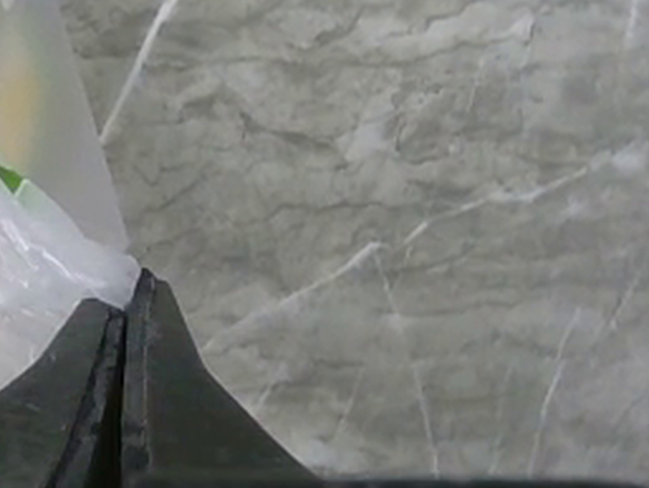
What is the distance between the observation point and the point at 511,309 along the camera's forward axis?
0.923 ft

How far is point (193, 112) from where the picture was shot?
0.931 feet

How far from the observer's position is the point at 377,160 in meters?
0.28

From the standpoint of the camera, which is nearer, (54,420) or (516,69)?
(54,420)

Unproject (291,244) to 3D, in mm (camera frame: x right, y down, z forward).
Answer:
(-10, 0, 281)

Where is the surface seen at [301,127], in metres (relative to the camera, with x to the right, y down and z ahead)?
(-0.007, -0.033, 0.284)

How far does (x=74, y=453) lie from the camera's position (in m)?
0.09

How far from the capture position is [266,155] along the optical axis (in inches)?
11.15

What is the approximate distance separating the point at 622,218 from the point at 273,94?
0.10m

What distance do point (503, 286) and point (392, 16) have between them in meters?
0.08

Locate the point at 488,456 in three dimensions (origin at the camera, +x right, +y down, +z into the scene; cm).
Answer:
(4.2, 5.6, 27.7)

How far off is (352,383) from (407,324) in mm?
22

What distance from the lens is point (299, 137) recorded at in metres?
0.28

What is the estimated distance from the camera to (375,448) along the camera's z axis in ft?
0.91

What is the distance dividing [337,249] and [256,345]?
3.5 centimetres

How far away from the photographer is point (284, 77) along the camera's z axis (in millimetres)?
285

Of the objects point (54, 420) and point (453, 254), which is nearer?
point (54, 420)

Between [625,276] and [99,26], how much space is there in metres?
0.16

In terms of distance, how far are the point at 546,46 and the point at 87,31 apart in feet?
0.43

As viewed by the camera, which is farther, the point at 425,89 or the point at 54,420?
the point at 425,89

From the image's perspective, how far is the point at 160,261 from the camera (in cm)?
27.9
